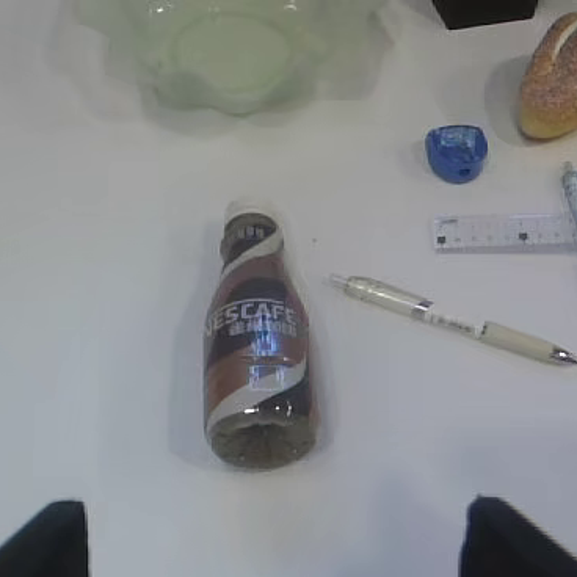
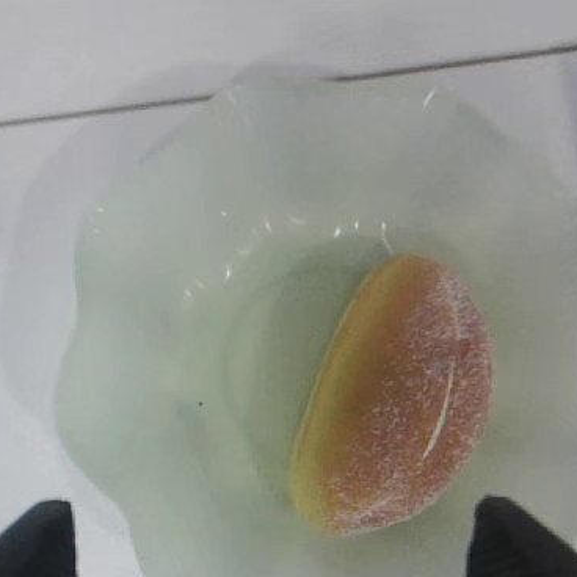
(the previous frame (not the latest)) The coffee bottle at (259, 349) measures 2.2 in across.
